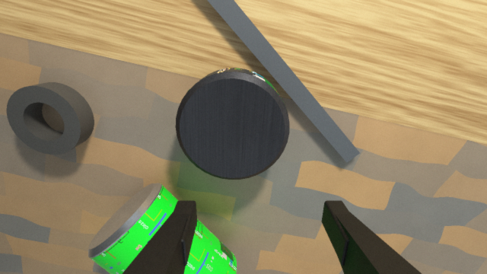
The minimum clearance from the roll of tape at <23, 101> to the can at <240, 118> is 3.2 inches.
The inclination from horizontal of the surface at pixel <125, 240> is 25 deg.
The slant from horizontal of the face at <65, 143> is 0 deg.
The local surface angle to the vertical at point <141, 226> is 45 deg.
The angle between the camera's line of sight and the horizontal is 69 deg.
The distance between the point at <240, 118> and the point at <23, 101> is 6.7 inches.
